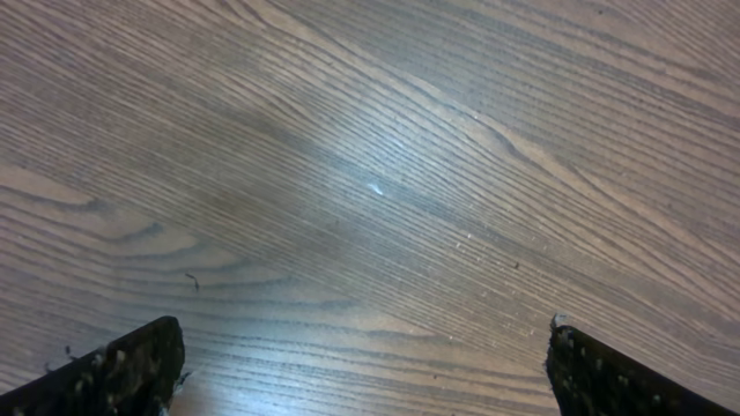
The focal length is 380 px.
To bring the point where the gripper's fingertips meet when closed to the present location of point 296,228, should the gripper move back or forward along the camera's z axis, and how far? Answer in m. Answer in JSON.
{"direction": "forward", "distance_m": 0.166}

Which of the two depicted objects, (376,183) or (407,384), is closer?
(376,183)

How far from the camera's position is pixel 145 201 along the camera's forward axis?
0.244 metres

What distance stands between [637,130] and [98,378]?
1.184 ft

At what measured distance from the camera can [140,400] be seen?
8.0 centimetres

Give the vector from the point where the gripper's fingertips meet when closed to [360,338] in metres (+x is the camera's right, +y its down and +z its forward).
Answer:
(-0.008, 0.062, 0.182)

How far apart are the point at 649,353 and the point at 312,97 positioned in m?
0.351

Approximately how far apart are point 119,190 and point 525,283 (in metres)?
0.298

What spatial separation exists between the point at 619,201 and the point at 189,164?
0.326m

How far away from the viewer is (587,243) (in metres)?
0.301

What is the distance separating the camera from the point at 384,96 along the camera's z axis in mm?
262

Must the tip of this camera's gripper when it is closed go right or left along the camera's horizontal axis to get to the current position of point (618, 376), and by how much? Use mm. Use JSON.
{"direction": "right", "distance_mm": 48}

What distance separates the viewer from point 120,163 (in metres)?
0.239

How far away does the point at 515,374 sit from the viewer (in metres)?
0.303

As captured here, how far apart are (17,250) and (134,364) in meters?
0.236

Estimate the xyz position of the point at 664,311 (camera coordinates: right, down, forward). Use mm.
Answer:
(252, 88, 320)

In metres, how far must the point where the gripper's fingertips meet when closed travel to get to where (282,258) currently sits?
0.178

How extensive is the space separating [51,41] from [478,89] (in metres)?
0.276

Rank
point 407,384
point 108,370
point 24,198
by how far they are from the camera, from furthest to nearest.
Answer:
point 407,384 > point 24,198 > point 108,370

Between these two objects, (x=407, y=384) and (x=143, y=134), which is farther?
(x=407, y=384)

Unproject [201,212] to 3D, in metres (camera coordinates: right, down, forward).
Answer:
(-0.114, 0.002, 0.250)

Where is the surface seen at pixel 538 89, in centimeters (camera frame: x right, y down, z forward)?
(12.5, -8.9, 28.0)

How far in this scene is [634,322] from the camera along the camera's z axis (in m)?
0.316

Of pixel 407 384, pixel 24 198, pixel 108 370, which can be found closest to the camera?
pixel 108 370

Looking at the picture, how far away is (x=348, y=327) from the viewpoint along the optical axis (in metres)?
0.275

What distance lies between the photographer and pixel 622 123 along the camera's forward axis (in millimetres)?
295

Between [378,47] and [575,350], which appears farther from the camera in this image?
[378,47]
